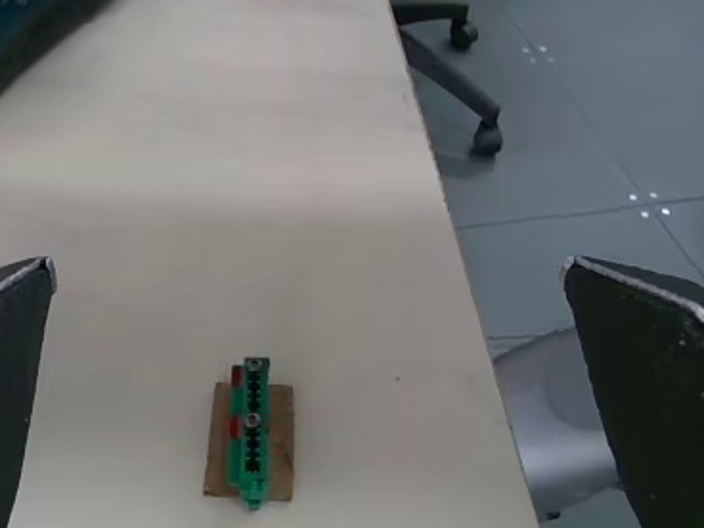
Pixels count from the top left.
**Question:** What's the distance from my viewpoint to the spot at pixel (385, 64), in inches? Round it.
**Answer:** about 15 in

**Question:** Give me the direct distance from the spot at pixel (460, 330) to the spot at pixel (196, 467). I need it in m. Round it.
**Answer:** about 0.11 m

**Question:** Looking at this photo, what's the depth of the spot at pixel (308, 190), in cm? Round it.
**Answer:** about 32 cm

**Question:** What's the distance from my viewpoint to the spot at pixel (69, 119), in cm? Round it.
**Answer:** about 34 cm

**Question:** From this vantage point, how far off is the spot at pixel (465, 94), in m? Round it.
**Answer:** about 1.33 m

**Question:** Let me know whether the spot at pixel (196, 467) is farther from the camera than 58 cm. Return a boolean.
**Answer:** false

